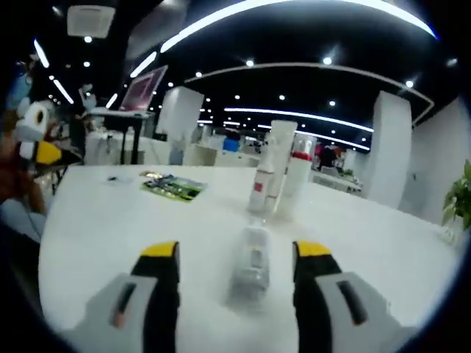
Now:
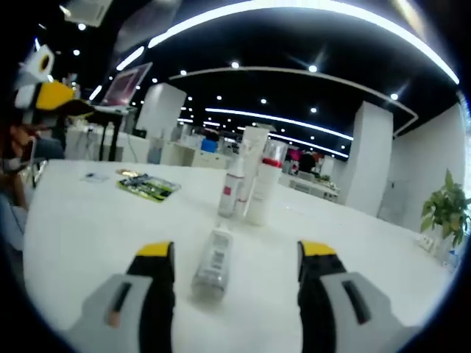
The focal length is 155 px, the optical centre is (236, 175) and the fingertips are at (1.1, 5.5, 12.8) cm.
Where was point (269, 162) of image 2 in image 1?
[300, 155]
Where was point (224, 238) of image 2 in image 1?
[260, 235]
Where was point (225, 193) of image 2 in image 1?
[256, 189]
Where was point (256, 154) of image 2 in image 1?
[285, 148]
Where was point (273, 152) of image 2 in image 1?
[303, 146]
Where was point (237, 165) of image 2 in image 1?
[267, 161]
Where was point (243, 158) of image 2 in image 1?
[273, 153]
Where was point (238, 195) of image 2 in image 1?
[269, 192]
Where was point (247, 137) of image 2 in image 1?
[275, 132]
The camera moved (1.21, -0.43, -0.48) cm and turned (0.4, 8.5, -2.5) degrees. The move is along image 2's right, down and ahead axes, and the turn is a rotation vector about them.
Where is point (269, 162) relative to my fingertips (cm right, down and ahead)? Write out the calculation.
Match in image 1: (300, 155)
Lens distortion: small
Without the rotation = (300, 155) rotated by (-0.4, -8.5, 2.5) degrees = (275, 159)
Shift in x = 275 - 269 = 6 px, too small to triangulate
Estimated depth ≈ 27.5 cm
Right of the camera ≈ 6.0 cm
Down from the camera ≈ -2.4 cm
From the fingertips = (right, down, depth) - fingertips = (6.0, -2.4, 27.5) - (1.1, 5.5, 12.8) = (4.9, -7.9, 14.7) cm
Would the fingertips close on that exact spot? no
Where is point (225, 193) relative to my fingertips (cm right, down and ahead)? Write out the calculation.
Match in image 1: (256, 189)
Lens distortion: small
Without the rotation = (256, 189) rotated by (-0.4, -8.5, 2.5) degrees = (232, 190)
Shift in x = 232 - 225 = 7 px, too small to triangulate
Estimated depth ≈ 28.7 cm
Right of the camera = (x - centre x) × depth / focal length = (225 - 236) × 28.7 / 155 = -2.0 cm
Down from the camera = (y - centre y) × depth / focal length = (193 - 175) × 28.7 / 155 = 3.3 cm
From the fingertips = (right, down, depth) - fingertips = (-2.0, 3.3, 28.7) - (1.1, 5.5, 12.8) = (-3.1, -2.2, 15.9) cm
Would the fingertips close on that exact spot? no
